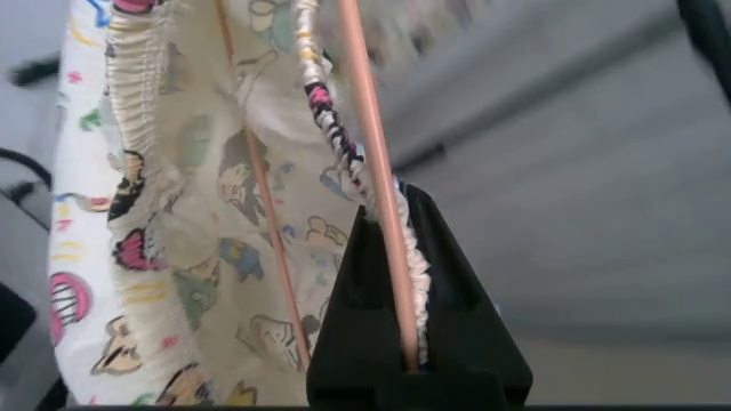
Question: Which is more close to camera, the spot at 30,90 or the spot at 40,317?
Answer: the spot at 40,317

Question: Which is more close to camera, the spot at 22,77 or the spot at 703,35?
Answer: the spot at 703,35

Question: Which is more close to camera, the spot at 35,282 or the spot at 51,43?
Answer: the spot at 35,282

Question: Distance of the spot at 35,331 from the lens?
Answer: roughly 62.0 centimeters

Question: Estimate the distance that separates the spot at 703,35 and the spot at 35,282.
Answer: roughly 106.9 centimeters

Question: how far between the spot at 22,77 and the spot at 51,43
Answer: roughly 13.8 centimeters

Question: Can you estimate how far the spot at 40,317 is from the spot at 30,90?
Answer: roughly 64.8 centimeters

